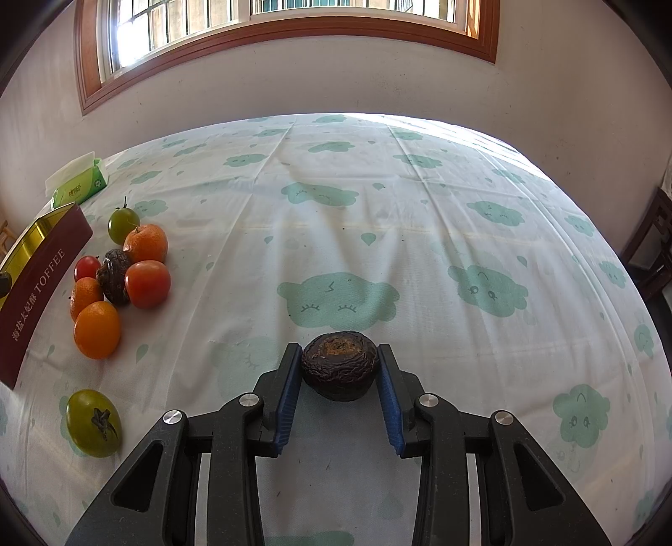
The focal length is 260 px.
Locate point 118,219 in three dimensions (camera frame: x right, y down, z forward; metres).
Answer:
(-0.205, -0.061, 0.172)

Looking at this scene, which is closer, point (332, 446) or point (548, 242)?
point (332, 446)

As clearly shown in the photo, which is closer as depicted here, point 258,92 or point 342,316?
point 342,316

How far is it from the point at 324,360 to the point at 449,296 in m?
0.094

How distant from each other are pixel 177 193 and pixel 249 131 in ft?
0.774

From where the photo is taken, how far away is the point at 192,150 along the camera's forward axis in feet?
1.182

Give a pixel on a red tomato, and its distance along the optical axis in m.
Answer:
[147, 284], 0.132 m

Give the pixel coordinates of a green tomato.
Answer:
(93, 422)

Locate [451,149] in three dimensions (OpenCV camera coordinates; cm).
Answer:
(18.8, -22.1, 35.3)

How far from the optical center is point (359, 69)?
0.545 metres

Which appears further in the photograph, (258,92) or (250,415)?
(258,92)

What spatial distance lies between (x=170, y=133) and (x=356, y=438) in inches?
39.65

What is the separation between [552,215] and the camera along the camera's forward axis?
9.45 inches

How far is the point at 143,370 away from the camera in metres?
0.116

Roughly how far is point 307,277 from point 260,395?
93 mm

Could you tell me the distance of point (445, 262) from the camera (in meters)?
0.176

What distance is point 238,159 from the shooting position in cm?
30.6

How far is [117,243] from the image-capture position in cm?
18.5

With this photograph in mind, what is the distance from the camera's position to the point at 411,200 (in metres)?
0.230
